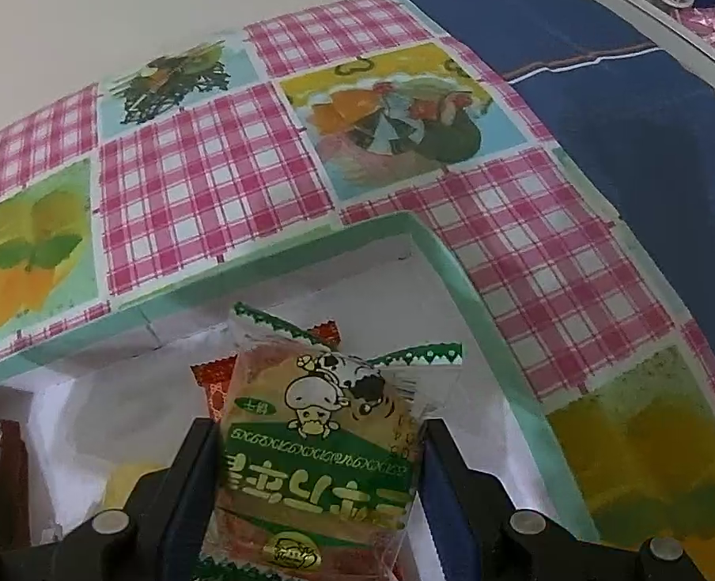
point (372, 188) camera range: 24 cm.
depth at point (247, 174): 25 cm.
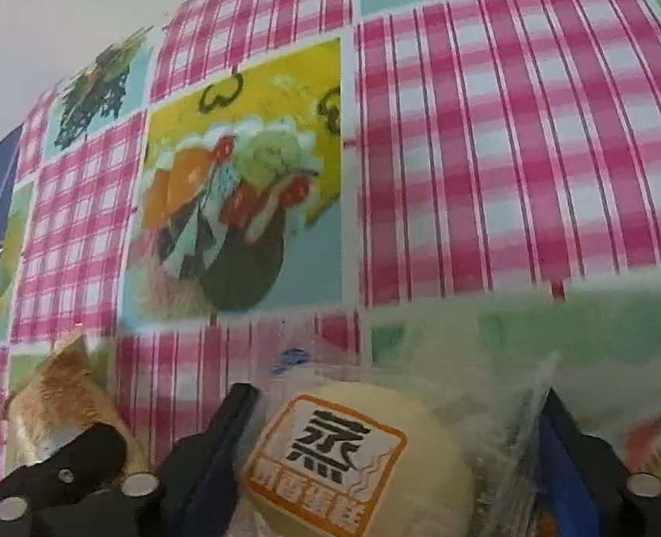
point (564, 194) camera range: 13 cm.
depth at point (394, 526): 8 cm.
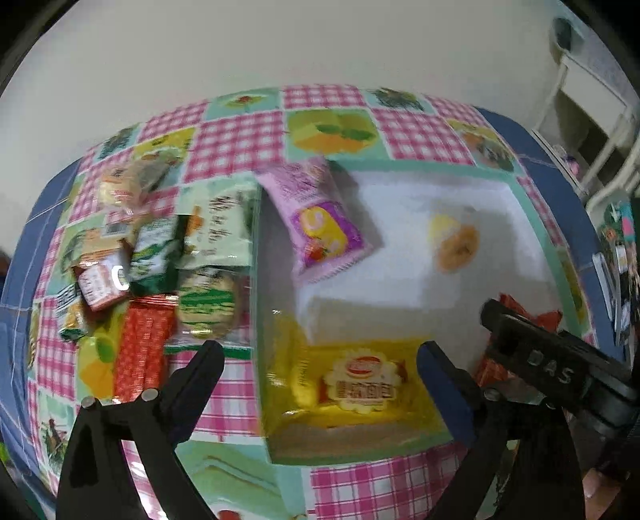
point (170, 129) camera range: 28 cm.
depth at point (349, 327): 17 cm.
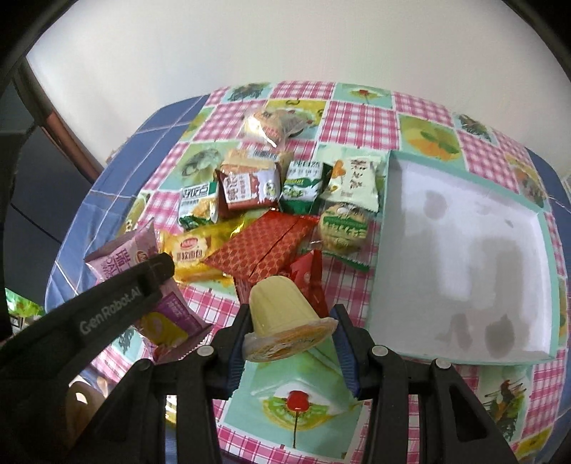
point (368, 259) camera range: 21 cm.
depth at point (207, 198): 25 cm.
